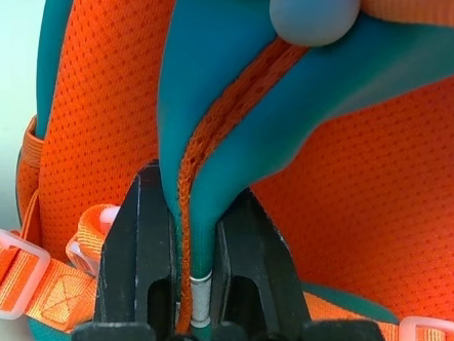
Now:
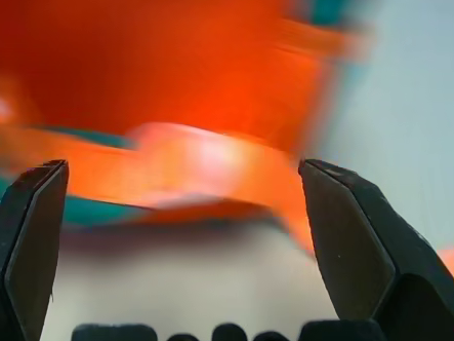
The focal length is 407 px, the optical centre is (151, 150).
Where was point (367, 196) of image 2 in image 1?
on the gripper
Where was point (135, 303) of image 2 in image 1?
out of view
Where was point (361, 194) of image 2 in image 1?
on the gripper
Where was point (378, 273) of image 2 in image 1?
on the gripper
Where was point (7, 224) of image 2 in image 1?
on the gripper
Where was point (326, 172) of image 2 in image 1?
on the gripper
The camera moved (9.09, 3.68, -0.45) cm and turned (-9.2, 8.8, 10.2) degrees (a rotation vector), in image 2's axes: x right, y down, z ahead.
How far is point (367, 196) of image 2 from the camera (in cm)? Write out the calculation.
Match in image 1: it moves with the camera, so can't triangulate
Depth: about 9.4 cm
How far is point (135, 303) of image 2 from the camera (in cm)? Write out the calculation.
Match in image 1: out of view, so can't triangulate
Depth: about 19.5 cm
